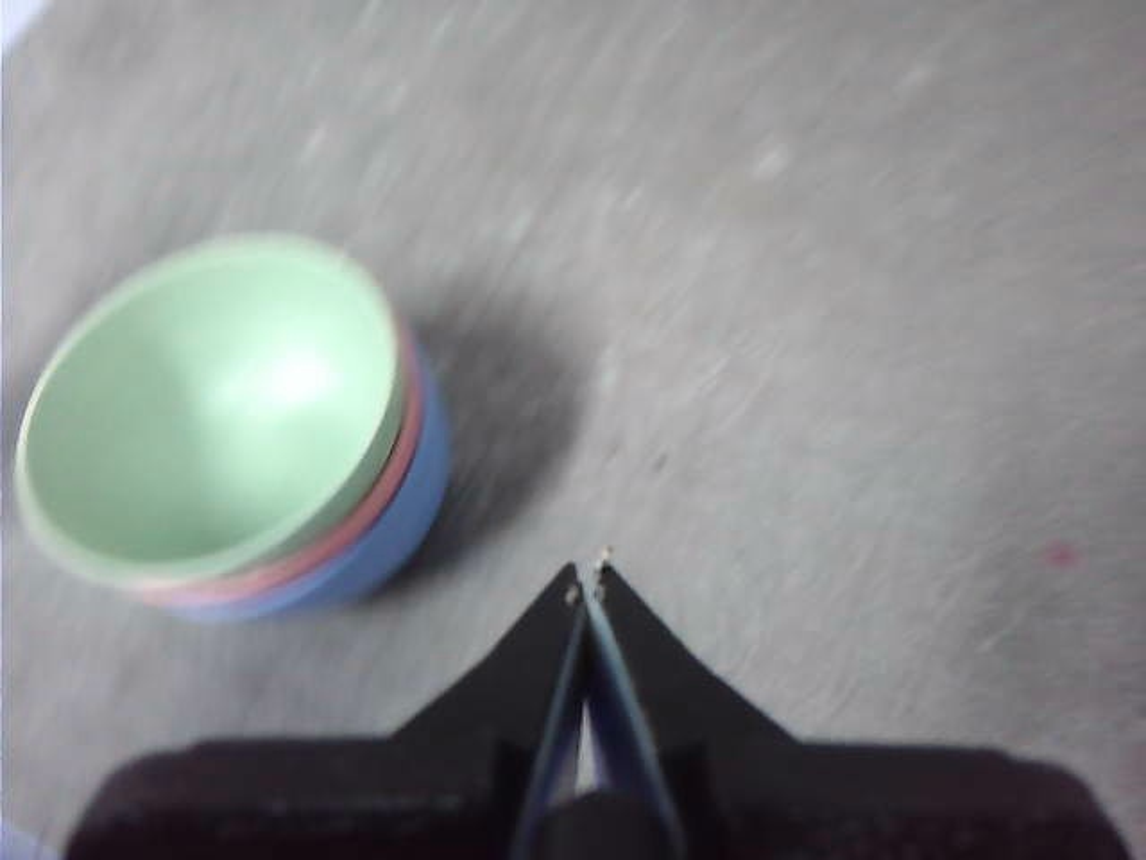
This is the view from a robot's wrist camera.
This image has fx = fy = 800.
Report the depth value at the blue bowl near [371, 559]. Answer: It's roughly 31.6 centimetres from the lens.
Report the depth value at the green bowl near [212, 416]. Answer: It's roughly 37.9 centimetres from the lens.
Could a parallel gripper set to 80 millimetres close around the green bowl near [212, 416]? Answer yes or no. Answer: no
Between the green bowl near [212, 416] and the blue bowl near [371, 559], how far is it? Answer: 12.4 centimetres
